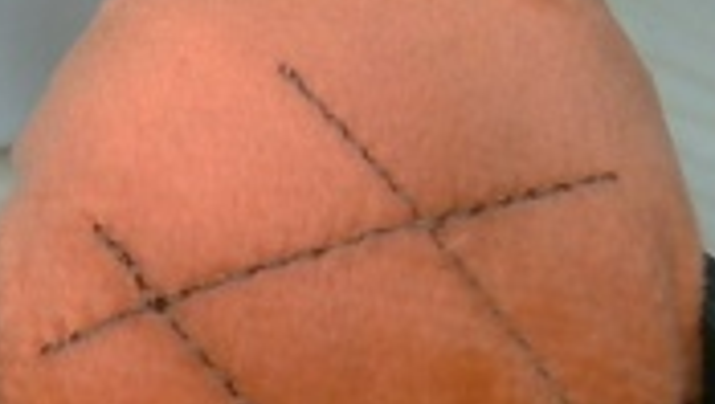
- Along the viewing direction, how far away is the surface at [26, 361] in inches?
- 2.7 inches
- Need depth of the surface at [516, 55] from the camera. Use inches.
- 3.1 inches
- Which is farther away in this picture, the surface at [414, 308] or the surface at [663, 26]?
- the surface at [663, 26]
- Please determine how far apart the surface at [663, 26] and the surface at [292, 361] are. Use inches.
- 9.2 inches
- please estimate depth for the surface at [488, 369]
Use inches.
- 2.7 inches
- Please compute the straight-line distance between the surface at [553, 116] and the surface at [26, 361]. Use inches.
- 1.9 inches
